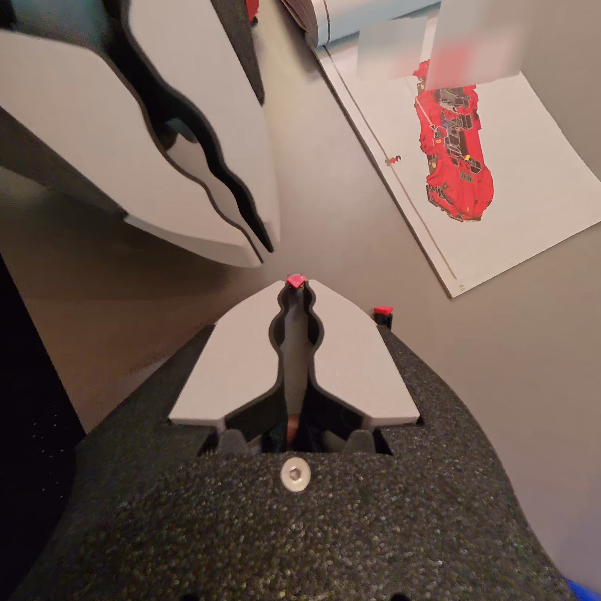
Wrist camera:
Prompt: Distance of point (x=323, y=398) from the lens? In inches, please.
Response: Around 2.7 inches.

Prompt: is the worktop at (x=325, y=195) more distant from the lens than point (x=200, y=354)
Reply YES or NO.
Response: YES.

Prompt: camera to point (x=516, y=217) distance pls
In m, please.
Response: Around 0.160 metres.

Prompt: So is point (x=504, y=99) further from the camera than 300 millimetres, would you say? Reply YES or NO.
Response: NO.

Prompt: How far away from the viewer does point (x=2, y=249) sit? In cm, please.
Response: Around 14.1 centimetres.

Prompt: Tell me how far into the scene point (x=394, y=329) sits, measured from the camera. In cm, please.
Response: Around 14.7 centimetres.

